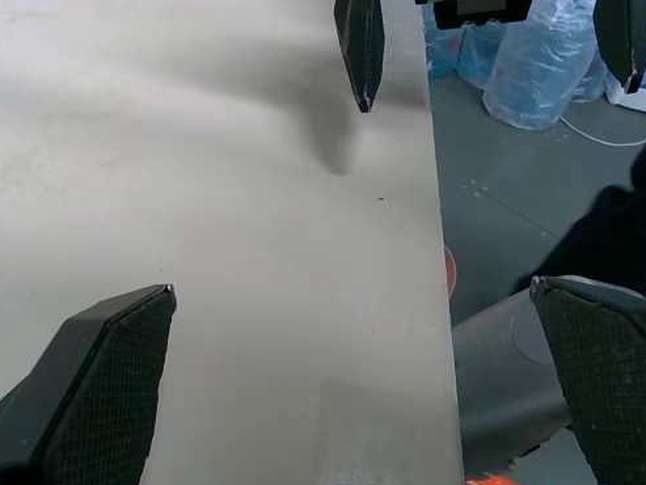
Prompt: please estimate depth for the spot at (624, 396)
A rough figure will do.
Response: Estimated at 7 cm.

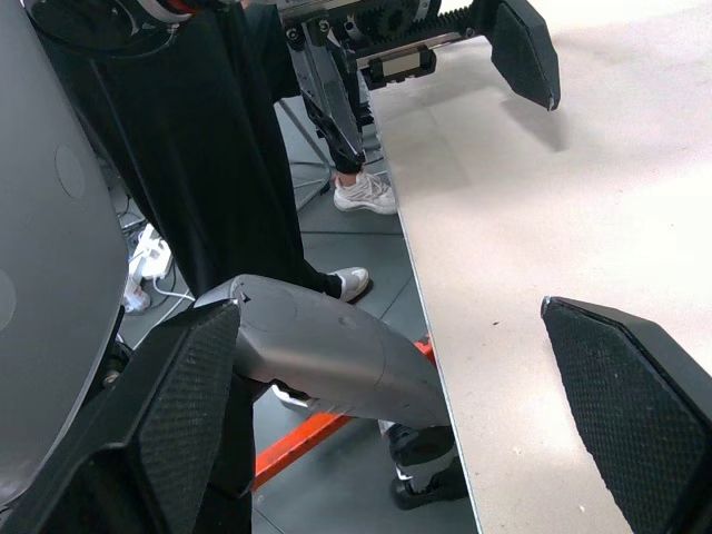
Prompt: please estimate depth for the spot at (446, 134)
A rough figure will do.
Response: Estimated at 22 cm.

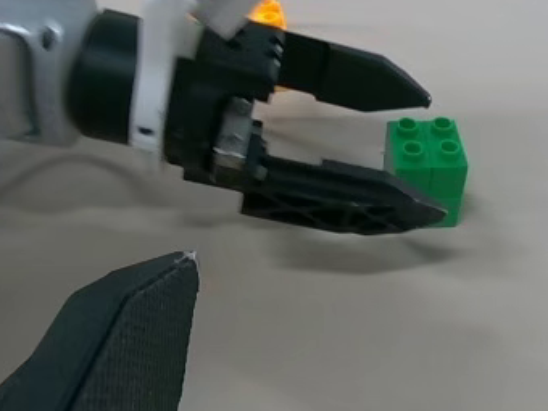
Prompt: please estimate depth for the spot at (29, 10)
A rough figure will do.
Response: Estimated at 21 cm.

